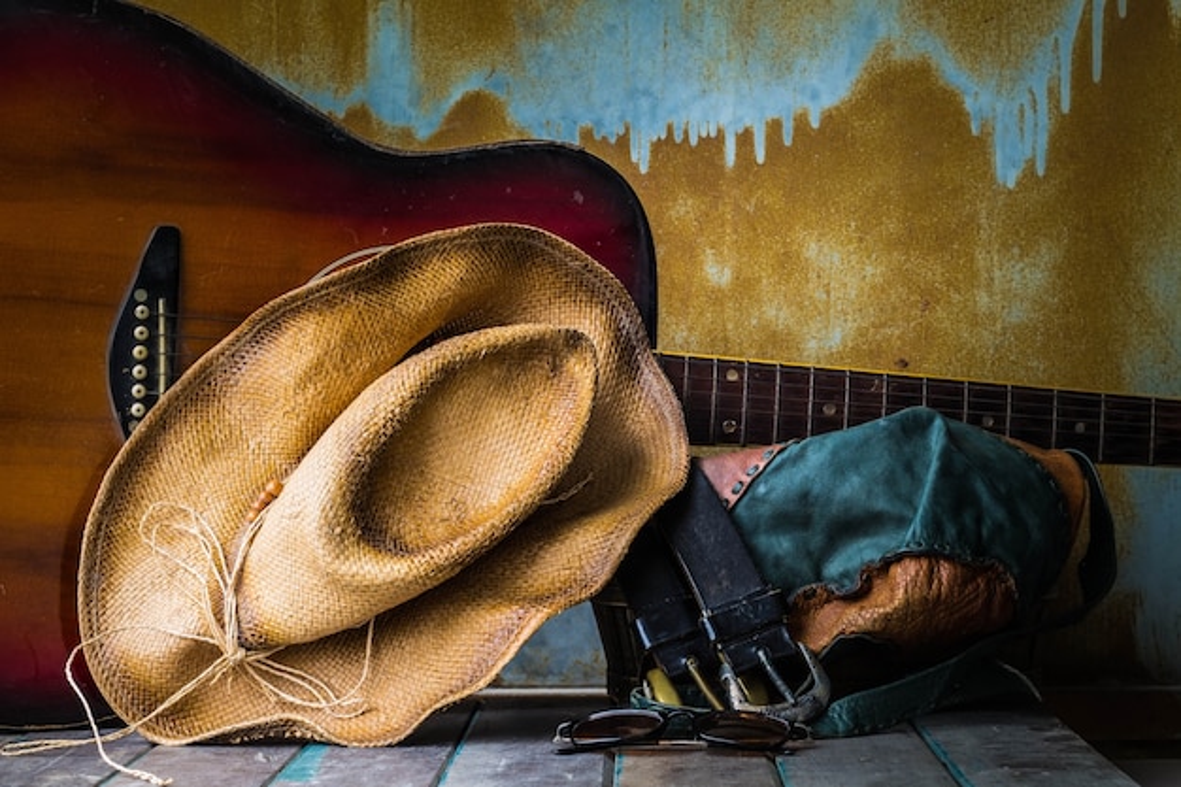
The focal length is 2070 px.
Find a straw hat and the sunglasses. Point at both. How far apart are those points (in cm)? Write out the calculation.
Straw hat: pixel (374, 491), depth ≈ 111.8 cm
Sunglasses: pixel (674, 729), depth ≈ 115.4 cm
Offset across the image ≈ 21.2 cm
Depth offset = 115.4 − 111.8 = 3.6 cm
Straight-line distance = √(offset across the image² + depth offset²) = √(21.2² + 3.6²) = 21.5 cm
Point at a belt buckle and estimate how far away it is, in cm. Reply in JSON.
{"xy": [791, 697], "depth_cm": 116.1}
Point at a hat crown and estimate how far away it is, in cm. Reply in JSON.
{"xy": [417, 480], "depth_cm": 113.9}
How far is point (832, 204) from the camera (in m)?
1.565
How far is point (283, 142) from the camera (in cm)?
130.9
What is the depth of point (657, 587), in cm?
119.8
